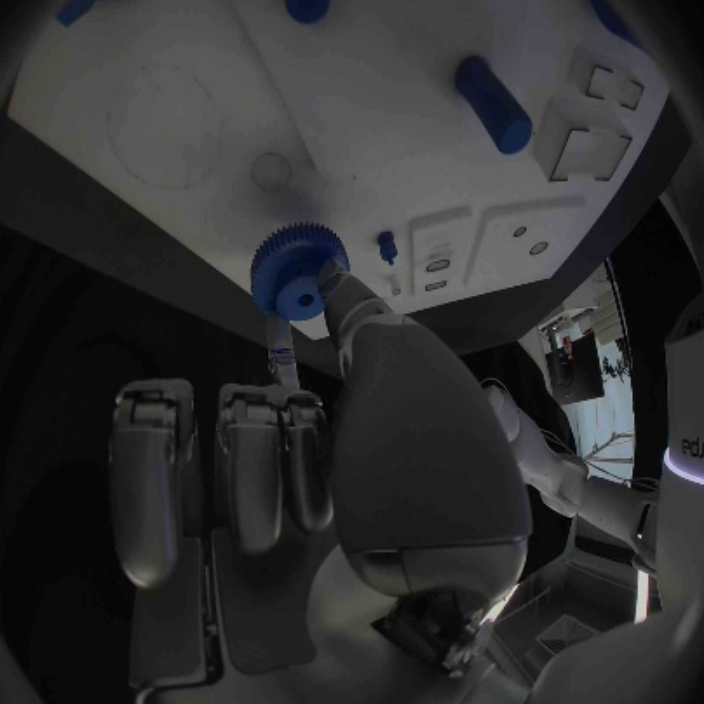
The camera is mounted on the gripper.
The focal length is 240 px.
For the point at x=412, y=311 versus the point at x=408, y=187, closer to the camera is the point at x=408, y=187.
In camera coordinates, the point at x=232, y=244 has a depth of 15.8 cm.
From where the picture was taken, the point at x=201, y=316 is about 25.1 cm away.
From the viewpoint of this photo, the gear located at x=300, y=272 is 12.7 cm away.
